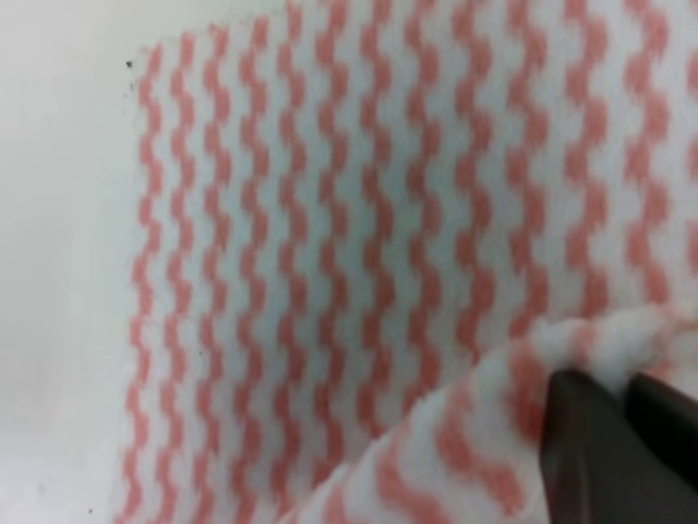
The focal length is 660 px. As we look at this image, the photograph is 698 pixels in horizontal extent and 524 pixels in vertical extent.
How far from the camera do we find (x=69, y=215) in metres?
0.247

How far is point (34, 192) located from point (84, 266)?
4.2 cm

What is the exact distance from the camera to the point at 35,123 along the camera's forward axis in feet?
0.854

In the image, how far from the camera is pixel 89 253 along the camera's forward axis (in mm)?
240

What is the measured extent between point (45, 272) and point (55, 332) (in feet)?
0.080

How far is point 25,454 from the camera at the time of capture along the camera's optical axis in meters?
0.237

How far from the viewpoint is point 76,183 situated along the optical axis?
248 mm

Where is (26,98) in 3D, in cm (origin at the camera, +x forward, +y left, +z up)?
(26.4, 12.2, 7.2)

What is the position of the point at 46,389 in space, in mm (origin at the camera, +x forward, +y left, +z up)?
(237, 103, -38)

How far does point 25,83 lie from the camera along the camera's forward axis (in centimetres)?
26.5

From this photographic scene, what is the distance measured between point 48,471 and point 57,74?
14.8 cm

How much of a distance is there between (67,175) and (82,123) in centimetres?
2.0

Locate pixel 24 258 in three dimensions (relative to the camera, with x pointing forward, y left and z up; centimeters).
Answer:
(25.4, 11.8, 0.9)

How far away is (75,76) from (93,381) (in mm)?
115

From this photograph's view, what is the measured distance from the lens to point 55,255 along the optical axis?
0.810 ft

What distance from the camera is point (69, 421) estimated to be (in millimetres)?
231

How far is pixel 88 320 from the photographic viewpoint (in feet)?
0.764

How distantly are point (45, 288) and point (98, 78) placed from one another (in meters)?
0.080
